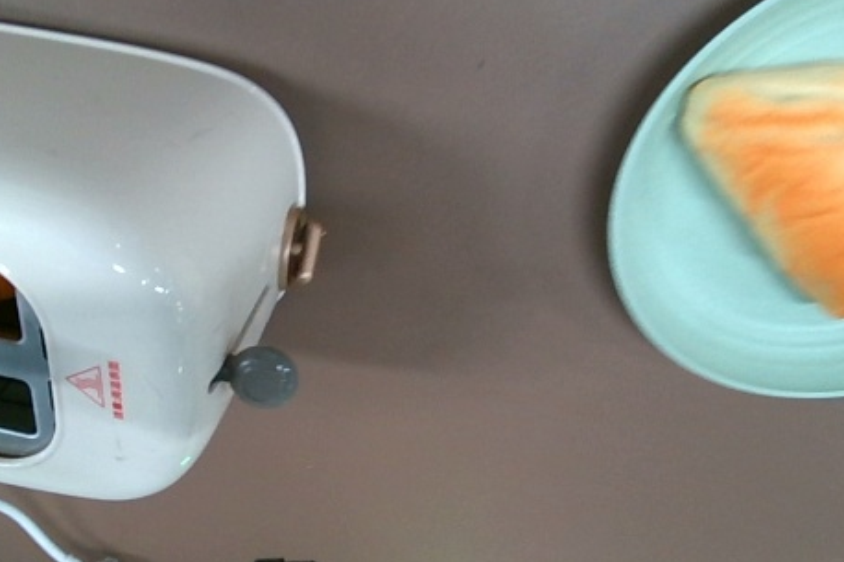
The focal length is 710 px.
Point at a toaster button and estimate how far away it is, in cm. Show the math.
Pixel: (264, 374)
Edges: (227, 357), (293, 392)
Apparent size = sqrt((293 - 227)**2 + (392 - 357)**2) = 75 px
Actual size ~ 2.6 cm
Distance = focal length * actual size / apparent size = 710 * 2.6 / 75 = 24.6 cm
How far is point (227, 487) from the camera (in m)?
0.486
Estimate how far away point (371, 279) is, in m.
0.376
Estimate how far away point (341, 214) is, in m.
0.358
